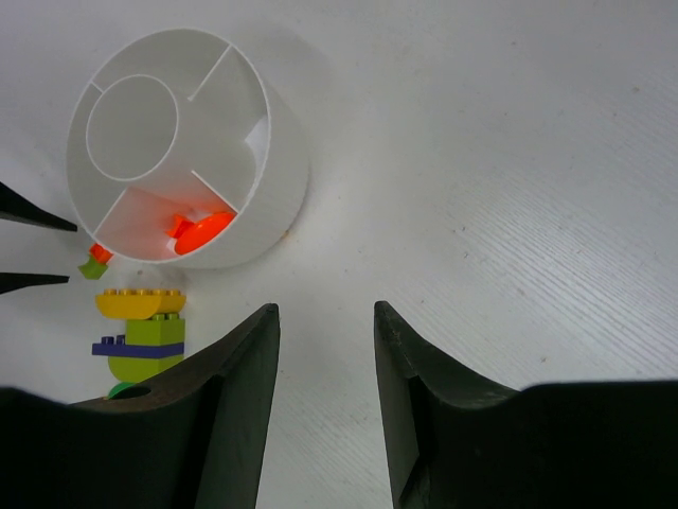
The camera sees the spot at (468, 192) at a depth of 0.30 m.
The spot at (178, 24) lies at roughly 0.38 m from the camera.
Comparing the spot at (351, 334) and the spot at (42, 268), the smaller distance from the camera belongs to the spot at (351, 334).
